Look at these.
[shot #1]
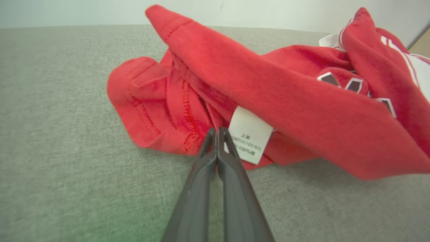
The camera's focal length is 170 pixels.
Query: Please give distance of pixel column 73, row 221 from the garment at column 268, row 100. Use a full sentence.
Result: Measured point to point, pixel column 73, row 221 and the garment at column 268, row 100 are 4.5 in apart.
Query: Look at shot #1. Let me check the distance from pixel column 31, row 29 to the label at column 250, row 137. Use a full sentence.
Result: The straight-line distance between pixel column 31, row 29 and the label at column 250, row 137 is 11.7 in.
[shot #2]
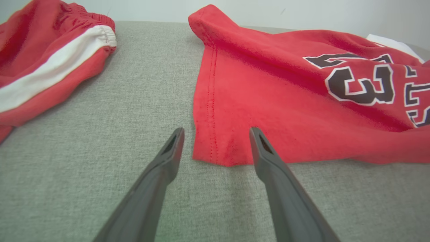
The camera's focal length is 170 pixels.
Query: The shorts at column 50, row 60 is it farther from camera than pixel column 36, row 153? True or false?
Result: true
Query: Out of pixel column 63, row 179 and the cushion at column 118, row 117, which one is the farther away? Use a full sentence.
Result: Of pixel column 63, row 179 and the cushion at column 118, row 117, the more remote from the camera is the cushion at column 118, row 117.
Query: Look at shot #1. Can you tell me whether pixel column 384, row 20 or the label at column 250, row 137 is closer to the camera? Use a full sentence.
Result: Of pixel column 384, row 20 and the label at column 250, row 137, the camera is closer to the label at column 250, row 137.
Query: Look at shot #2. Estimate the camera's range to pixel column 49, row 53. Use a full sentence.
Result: The camera sees pixel column 49, row 53 at a depth of 5.6 in.
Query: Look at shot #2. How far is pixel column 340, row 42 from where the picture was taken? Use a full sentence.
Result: Relative to the camera, pixel column 340, row 42 sits at a depth of 8.7 in.
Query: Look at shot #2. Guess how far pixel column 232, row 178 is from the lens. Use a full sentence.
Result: Seen from the camera, pixel column 232, row 178 lies at a depth of 4.4 in.
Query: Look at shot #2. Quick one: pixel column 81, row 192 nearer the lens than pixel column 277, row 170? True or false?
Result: false
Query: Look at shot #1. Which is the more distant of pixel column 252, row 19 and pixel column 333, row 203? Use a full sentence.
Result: Depth comparison of pixel column 252, row 19 and pixel column 333, row 203: the farther is pixel column 252, row 19.
